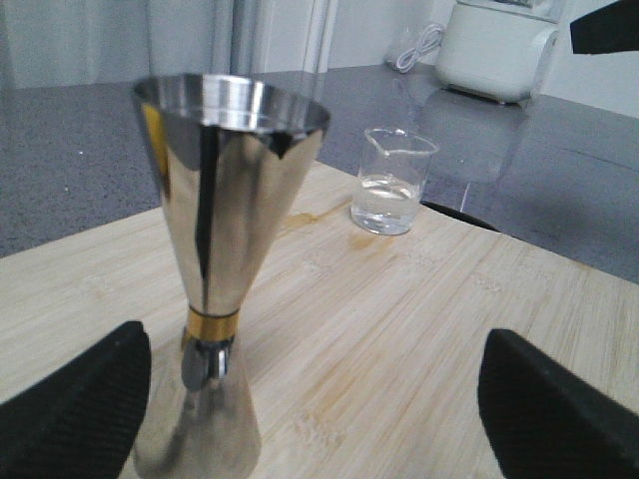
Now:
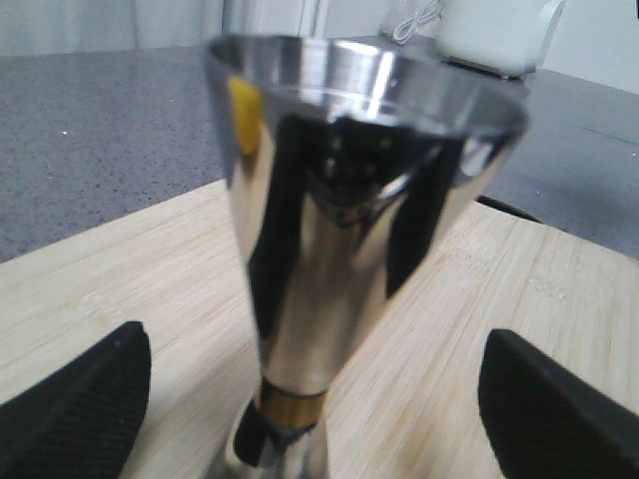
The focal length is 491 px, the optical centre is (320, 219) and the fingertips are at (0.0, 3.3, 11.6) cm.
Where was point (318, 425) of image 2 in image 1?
[234, 341]
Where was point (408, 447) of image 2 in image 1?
[331, 392]
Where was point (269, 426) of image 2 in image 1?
[196, 342]
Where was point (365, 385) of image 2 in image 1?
[306, 348]
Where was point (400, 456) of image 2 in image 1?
[323, 398]
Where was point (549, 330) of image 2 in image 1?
[477, 315]
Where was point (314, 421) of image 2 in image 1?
[230, 336]
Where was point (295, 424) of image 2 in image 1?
[215, 339]
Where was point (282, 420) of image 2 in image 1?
[205, 336]
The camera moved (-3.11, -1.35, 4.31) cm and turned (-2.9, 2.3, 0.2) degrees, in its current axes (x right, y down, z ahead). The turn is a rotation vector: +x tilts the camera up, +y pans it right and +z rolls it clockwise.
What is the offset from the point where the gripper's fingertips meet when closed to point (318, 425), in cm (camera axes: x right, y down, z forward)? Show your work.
Same point in image 1: (234, 341)
Lens distortion: small
Without the rotation = (234, 341) rotated by (2.9, -2.3, -0.2) degrees = (215, 316)
Disparity in y = 316 - 425 = -109 px
Pixels from centre = 316 - 219 = 97 px
Depth = (focal length * move down - pixels from centre * move ahead) / disparity = (491 * (-1.35) - 97 * 4.31) / (-109) = (-662.85 - 418.07) / (-109) = -1080.92 / (-109) = 9.9 cm
Right of the camera = (x - centre x) * depth / focal length = (318 - 320) * 9.9 / 491 = 0.0 cm
Down from the camera = (y - centre y) * depth / focal length = (425 - 219) * 9.9 / 491 = 4.2 cm
From the fingertips = (right, down, depth) - fingertips = (0.0, 4.2, 9.9) - (0.0, 3.3, 11.6) = (0.0, 0.9, -1.7) cm
Is that point where the fingertips would close? yes
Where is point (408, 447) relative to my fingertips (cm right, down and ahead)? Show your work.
Same point in image 1: (331, 392)
Lens distortion: small
Without the rotation = (331, 392) rotated by (2.9, -2.3, -0.2) degrees = (312, 365)
Disparity in x = 312 - 408 = -96 px
Pixels from centre = 312 - 320 = -8 px
Depth = (focal length * move right - pixels from centre * move ahead) / disparity = (491 * (-3.11) - (-8) * 4.31) / (-96) = (-1527.01 - (-34.48)) / (-96) = -1492.53 / (-96) = 15.5 cm
Right of the camera = (x - centre x) * depth / focal length = (408 - 320) * 15.5 / 491 = 2.8 cm
Down from the camera = (y - centre y) * depth / focal length = (447 - 219) * 15.5 / 491 = 7.2 cm
From the fingertips = (right, down, depth) - fingertips = (2.8, 7.2, 15.5) - (0.0, 3.3, 11.6) = (2.8, 3.9, 3.9) cm
Is that point where the fingertips would close? no
